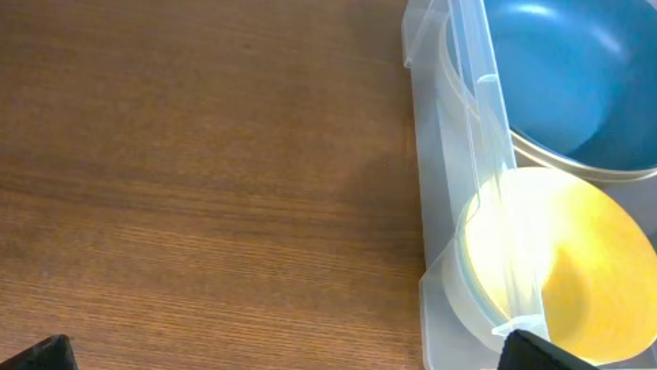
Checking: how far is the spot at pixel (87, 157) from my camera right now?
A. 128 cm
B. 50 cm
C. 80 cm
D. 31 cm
D
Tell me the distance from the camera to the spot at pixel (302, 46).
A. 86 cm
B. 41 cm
B
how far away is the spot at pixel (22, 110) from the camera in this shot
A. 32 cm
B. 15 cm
A
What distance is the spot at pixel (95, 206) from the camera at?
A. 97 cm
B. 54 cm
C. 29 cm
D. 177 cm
C
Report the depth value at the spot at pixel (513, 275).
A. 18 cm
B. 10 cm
A
